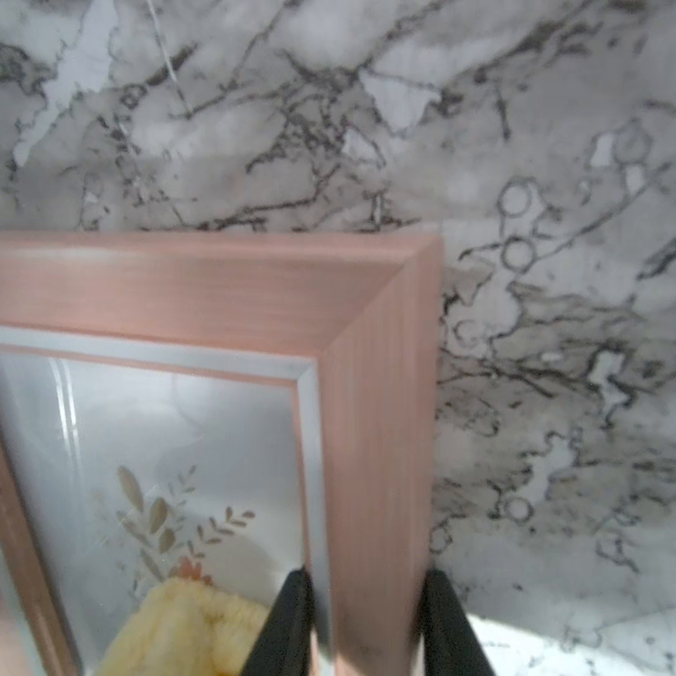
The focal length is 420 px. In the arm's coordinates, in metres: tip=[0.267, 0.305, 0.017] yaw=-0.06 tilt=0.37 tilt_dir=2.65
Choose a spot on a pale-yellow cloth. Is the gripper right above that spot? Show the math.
Pale-yellow cloth: pixel (174, 659)
Where the gripper would land: (373, 602)
Error right in the image ≈ -0.039 m
Error up in the image ≈ -0.010 m
Image right, in the arm's axes = (cos(yaw), sin(yaw)) = (cos(-0.06), sin(-0.06)) = (0.998, -0.060)
Image up, in the arm's axes = (-sin(yaw), cos(yaw)) = (0.060, 0.998)
Move = error right × image right + error up × image up = -0.039 × (0.998, -0.060) + (-0.010) × (0.060, 0.998) = (-0.040, -0.008) m
Target = tip + move = (0.267, 0.305) + (-0.040, -0.008) = (0.227, 0.297) m
Distance to move = √((-0.040)² + (-0.008)²) = 0.041 m
Lined up (within 0.02 m)? 0.041 ≥ 0.02, so no
